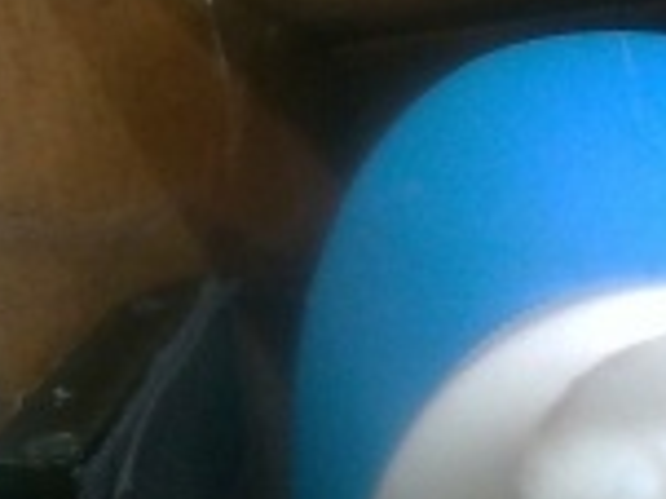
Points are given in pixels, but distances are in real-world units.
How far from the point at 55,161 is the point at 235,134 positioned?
52mm

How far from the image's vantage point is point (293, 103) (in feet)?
0.584

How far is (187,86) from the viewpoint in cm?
13.2

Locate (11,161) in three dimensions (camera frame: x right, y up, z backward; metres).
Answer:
(-0.029, 0.008, -0.091)

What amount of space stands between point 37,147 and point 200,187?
0.039 m

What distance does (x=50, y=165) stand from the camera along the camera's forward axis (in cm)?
9.7

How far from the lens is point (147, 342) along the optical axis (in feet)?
0.273

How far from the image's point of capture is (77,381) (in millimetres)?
77

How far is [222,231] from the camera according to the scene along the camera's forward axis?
128mm

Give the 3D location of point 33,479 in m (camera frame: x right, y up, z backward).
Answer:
(-0.020, -0.015, -0.066)

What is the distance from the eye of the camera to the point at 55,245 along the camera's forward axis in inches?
3.32

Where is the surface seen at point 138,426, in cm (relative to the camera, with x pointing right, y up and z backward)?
(-1.4, -1.3, -7.4)

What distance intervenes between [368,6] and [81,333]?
0.365 ft

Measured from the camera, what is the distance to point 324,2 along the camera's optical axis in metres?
0.170

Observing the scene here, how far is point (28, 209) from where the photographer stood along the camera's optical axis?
0.092 metres
